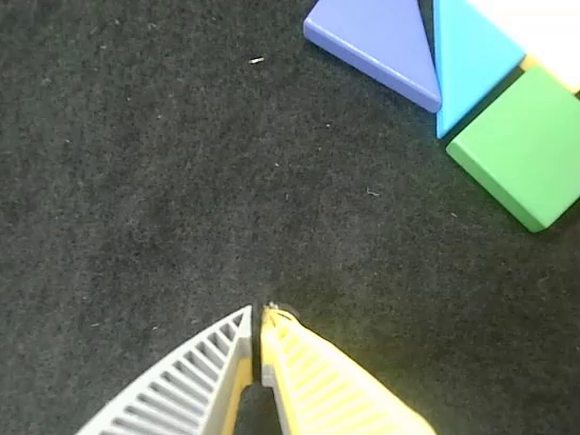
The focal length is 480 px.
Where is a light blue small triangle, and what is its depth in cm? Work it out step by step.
Location: (476, 55)
Opposite edges: (437, 69), (515, 66)
Size in the image = √((515 - 437)² + (69 - 66)²) = 78 px
Actual size ≈ 2.2 cm
Distance = focal length · actual size / size in the image = 480 · 2.2 / 78 = 13.5 cm
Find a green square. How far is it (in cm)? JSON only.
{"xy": [537, 147], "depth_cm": 13.4}
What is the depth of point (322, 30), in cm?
14.1
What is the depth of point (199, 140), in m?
0.147
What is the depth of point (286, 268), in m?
0.142
